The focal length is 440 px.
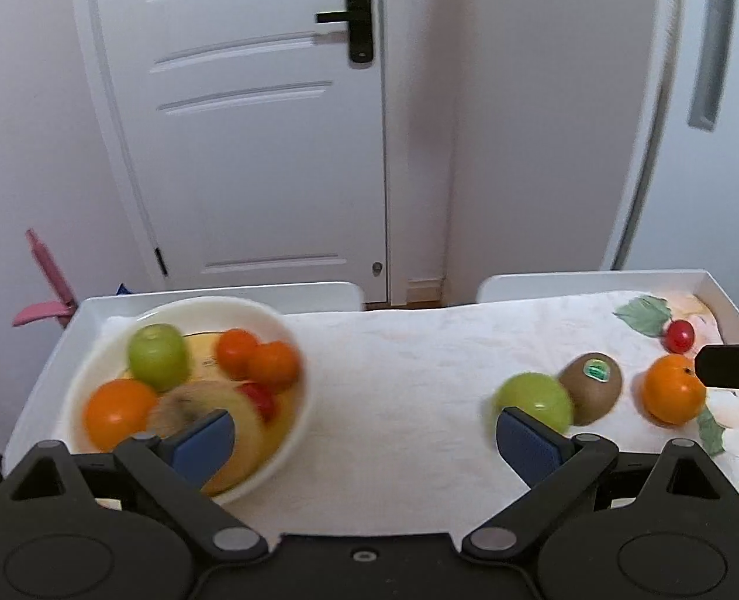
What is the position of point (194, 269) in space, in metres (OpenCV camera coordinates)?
(-0.591, -0.108, 1.393)

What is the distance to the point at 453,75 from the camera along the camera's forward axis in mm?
1038

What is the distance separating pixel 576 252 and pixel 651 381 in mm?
280

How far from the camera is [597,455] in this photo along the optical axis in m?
0.08

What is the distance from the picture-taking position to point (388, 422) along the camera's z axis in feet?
1.00

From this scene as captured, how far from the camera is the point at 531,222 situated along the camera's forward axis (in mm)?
683

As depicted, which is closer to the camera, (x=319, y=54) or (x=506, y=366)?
(x=506, y=366)

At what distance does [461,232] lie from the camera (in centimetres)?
118.3

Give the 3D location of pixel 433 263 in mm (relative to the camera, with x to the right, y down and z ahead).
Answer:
(213, -123, 1445)

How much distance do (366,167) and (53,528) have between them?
1230 mm

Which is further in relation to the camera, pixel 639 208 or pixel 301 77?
pixel 301 77

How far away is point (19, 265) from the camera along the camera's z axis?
0.72 meters

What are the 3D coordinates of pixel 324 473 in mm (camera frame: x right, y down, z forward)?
(-30, 116, 275)

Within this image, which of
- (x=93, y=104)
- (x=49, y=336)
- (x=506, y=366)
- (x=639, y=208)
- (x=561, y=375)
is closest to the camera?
(x=561, y=375)

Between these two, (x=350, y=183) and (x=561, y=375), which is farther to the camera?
(x=350, y=183)

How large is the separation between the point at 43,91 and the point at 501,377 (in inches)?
44.67

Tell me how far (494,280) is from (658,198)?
0.24 meters

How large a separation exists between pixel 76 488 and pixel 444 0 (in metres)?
1.18

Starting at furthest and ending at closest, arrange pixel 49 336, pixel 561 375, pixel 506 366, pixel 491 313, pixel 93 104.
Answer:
pixel 93 104 > pixel 49 336 > pixel 491 313 > pixel 506 366 > pixel 561 375

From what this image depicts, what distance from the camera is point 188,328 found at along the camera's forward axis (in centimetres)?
36.3

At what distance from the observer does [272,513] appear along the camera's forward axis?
0.25 metres

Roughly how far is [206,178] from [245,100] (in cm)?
26.8

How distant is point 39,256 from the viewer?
1.391 feet
